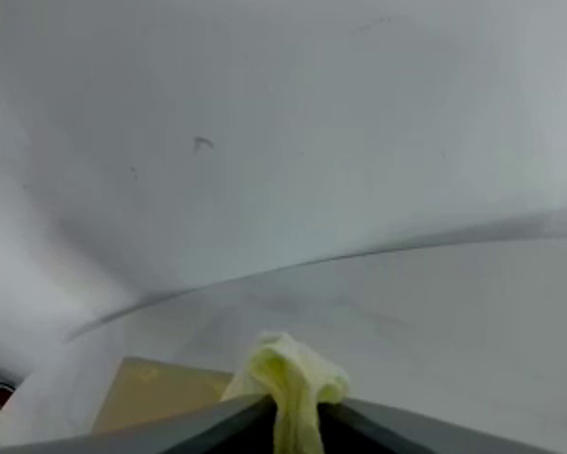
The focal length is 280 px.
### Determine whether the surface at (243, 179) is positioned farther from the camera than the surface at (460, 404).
yes

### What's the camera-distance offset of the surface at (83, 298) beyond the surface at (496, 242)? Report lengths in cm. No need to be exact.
roughly 15 cm

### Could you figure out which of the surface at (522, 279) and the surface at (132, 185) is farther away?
the surface at (132, 185)

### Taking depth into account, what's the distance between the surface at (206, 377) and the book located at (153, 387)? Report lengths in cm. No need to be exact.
roughly 5 cm

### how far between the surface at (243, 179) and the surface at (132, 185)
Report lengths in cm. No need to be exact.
roughly 9 cm

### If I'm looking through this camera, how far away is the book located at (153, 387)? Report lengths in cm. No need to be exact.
roughly 15 cm

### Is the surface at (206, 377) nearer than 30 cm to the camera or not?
yes

